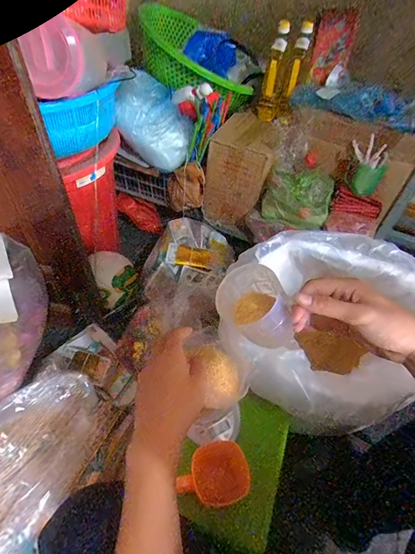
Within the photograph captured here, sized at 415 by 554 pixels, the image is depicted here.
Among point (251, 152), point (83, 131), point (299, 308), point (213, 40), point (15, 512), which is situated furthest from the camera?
point (213, 40)

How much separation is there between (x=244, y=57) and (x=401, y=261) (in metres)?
1.003

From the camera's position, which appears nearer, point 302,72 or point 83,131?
point 83,131

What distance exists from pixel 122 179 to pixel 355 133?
0.813m

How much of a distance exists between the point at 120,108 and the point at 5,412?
79.6cm

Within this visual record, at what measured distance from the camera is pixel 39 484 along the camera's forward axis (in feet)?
1.962

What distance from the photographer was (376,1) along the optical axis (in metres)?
0.693

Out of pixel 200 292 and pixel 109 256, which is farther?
pixel 109 256

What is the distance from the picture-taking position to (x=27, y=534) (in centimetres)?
56.0

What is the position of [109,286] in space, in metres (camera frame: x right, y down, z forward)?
(-0.285, 0.029, 0.916)

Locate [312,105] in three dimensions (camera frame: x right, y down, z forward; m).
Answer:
(0.317, -0.518, 0.958)

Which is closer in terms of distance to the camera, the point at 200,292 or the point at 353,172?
the point at 200,292

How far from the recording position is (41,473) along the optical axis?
0.606m

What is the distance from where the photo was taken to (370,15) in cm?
74.9

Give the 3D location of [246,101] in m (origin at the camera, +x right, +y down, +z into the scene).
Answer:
(0.129, -0.578, 1.040)

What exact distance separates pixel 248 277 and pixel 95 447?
496 mm

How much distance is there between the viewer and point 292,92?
97.0cm

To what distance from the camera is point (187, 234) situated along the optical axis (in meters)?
1.028

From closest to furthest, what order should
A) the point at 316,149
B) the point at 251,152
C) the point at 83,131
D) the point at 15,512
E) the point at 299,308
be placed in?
the point at 299,308 → the point at 15,512 → the point at 83,131 → the point at 251,152 → the point at 316,149

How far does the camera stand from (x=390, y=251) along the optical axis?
611 mm

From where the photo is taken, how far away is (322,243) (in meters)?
0.622

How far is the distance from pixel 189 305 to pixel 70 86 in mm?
482

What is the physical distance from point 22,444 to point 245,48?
136.7 cm
